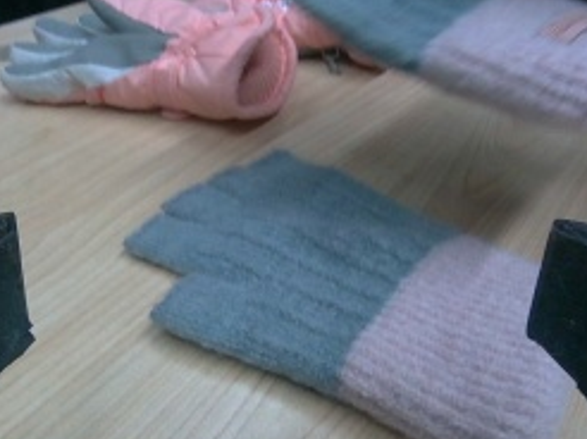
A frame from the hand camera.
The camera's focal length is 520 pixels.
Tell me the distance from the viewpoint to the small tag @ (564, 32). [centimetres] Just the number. 16.9
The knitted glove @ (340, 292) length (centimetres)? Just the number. 15.3
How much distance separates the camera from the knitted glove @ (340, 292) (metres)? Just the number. 0.173
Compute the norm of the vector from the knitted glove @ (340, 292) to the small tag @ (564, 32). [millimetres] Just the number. 113
